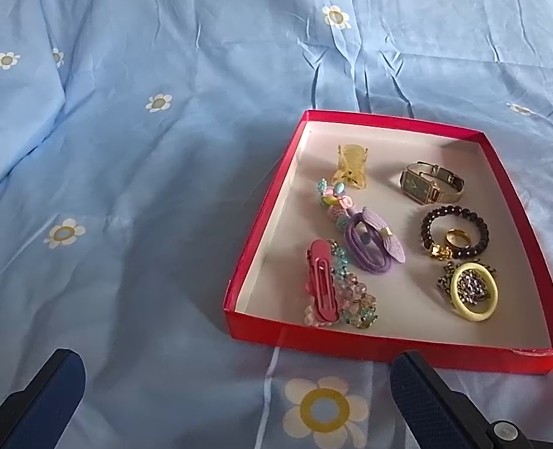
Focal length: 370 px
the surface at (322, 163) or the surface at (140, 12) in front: The surface at (322, 163).
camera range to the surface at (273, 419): 17 centimetres.
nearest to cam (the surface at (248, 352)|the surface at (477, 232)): The surface at (248, 352).
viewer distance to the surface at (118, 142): 50 centimetres.
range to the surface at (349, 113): 40 centimetres.
